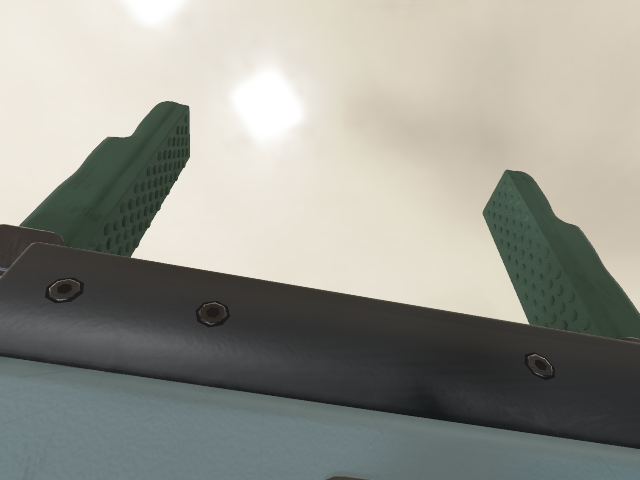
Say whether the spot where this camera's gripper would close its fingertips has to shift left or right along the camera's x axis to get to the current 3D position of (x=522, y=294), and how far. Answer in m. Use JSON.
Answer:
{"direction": "right", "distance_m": 0.050}

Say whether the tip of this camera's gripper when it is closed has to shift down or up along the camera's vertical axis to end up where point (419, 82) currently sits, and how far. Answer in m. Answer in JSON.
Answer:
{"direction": "up", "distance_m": 0.117}

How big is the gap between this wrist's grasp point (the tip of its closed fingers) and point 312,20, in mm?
263

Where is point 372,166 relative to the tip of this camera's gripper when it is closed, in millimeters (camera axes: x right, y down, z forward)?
(47, -51, 298)

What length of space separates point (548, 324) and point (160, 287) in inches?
3.87

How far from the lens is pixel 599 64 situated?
0.357 metres

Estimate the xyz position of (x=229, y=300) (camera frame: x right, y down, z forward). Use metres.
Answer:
(-0.014, 0.009, 0.063)

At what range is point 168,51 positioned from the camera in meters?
0.389

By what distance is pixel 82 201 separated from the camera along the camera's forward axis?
0.300 ft

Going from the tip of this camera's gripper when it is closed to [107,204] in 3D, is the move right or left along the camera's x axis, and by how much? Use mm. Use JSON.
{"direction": "left", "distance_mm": 57}

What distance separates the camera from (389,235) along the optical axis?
20.07 inches

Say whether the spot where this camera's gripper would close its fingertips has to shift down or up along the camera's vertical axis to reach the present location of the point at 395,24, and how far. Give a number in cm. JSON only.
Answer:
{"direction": "up", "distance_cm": 15.4}

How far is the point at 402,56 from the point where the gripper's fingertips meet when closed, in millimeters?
265

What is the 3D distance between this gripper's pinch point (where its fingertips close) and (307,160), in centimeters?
30.8

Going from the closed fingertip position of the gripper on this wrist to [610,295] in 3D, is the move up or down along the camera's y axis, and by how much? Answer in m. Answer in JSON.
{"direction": "down", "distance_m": 0.041}

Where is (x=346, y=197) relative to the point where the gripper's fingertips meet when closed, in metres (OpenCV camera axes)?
(0.021, -0.021, 0.329)

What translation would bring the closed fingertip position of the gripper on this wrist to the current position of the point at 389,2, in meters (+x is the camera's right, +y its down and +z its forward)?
(0.048, -0.167, 0.193)

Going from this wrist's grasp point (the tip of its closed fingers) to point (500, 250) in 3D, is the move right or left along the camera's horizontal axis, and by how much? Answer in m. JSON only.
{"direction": "right", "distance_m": 0.052}

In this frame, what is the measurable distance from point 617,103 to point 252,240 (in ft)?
1.347
